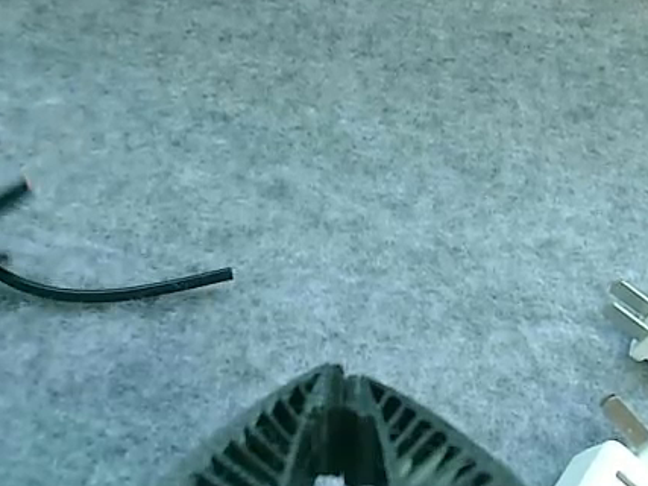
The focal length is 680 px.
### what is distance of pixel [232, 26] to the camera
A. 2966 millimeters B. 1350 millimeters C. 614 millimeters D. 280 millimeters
D

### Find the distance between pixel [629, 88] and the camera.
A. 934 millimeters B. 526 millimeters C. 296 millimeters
C

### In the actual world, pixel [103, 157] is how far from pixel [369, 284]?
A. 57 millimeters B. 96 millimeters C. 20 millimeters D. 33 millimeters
B

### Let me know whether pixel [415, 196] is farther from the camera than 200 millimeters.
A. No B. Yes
B

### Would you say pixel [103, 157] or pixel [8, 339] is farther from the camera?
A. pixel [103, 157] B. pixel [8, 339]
A

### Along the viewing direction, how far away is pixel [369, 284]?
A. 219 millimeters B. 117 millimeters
A

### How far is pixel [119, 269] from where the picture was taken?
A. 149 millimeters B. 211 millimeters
B

